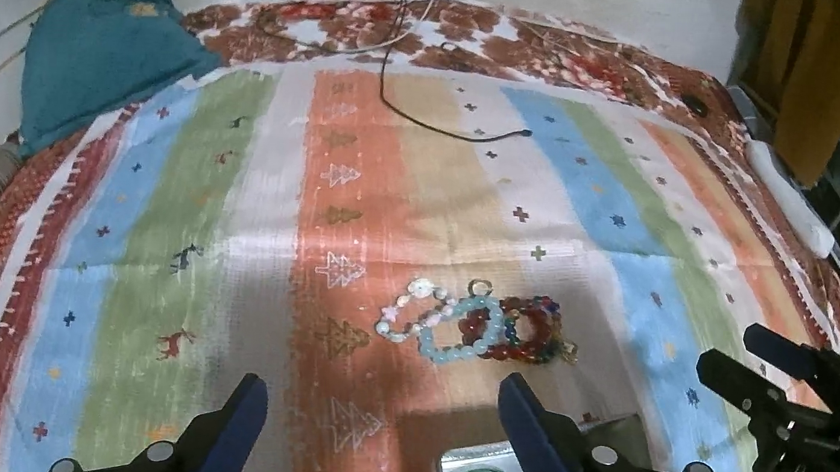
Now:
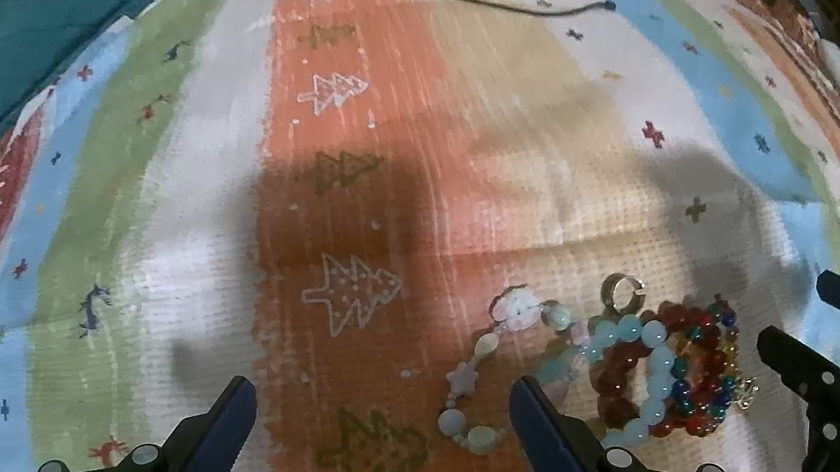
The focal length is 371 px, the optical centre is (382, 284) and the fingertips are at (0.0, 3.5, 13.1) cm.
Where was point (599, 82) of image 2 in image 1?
[494, 185]
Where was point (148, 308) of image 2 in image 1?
[227, 262]
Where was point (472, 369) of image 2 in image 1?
[395, 310]
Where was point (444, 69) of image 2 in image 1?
[404, 171]
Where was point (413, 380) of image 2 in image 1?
[365, 310]
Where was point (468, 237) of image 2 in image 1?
[400, 255]
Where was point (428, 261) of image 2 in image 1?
[378, 263]
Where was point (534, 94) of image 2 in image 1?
[451, 189]
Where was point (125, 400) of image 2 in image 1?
[198, 309]
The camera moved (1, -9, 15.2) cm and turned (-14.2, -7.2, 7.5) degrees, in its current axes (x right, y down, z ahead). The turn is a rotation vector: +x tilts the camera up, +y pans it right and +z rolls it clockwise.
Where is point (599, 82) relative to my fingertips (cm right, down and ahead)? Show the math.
Match in image 1: (494, 185)
Lens distortion: too large to triangulate
Depth ≈ 18.7 cm
Right of the camera ≈ 14.3 cm
Down from the camera ≈ -13.3 cm
From the fingertips = (right, down, depth) − fingertips = (14.3, -13.3, 18.7) − (0.0, 3.5, 13.1) = (14.3, -16.8, 5.6) cm
Between the fingers? no
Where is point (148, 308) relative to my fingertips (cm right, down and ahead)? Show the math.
Match in image 1: (227, 262)
Lens distortion: significant, but it mostly cancels in the depth
With the camera's turn undone = (227, 262) rotated by (14.2, 7.2, -7.5) degrees = (267, 187)
Disparity in y = 187 − 308 = -121 px
Pixels from centre = 187 − 284 = -97 px
Depth = (focal length × move down − pixels from centre × move ahead) ÷ disparity = (371 × (-9) − (-97) × 15.2) ÷ (-121) = (-3339 − (-1474.4)) ÷ (-121) = -1864.6 ÷ (-121) = 15.4 cm
Right of the camera ≈ -11.3 cm
Down from the camera ≈ 1.2 cm
From the fingertips = (right, down, depth) − fingertips = (-11.3, 1.2, 15.4) − (0.0, 3.5, 13.1) = (-11.3, -2.3, 2.3) cm
Between the fingers? no
